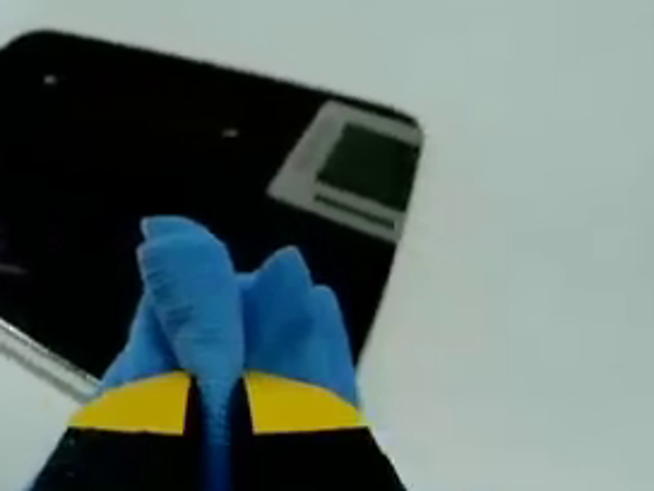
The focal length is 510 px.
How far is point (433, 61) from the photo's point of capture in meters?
0.26

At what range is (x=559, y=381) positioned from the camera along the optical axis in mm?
154

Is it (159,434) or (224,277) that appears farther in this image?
(224,277)

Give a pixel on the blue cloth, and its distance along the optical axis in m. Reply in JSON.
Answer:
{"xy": [224, 306], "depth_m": 0.118}

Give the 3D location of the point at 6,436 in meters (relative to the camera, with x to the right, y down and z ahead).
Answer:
(-0.085, 0.059, 0.116)

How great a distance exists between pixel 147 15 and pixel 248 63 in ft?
0.28

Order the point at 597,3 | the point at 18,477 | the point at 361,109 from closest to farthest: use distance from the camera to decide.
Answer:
the point at 18,477 < the point at 361,109 < the point at 597,3

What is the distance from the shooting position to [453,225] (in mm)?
191

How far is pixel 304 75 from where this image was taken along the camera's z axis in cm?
24.2

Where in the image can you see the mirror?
(92, 174)

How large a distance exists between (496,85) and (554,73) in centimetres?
5.2

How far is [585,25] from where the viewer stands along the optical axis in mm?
333

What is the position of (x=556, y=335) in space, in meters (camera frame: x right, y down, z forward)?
(0.082, 0.034, 0.164)

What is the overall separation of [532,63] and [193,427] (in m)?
0.28

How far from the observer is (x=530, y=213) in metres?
0.20

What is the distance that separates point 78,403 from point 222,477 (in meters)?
0.06

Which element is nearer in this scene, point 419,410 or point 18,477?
point 18,477

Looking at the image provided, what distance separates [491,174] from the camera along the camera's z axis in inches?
8.34

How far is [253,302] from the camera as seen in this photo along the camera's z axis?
0.413ft
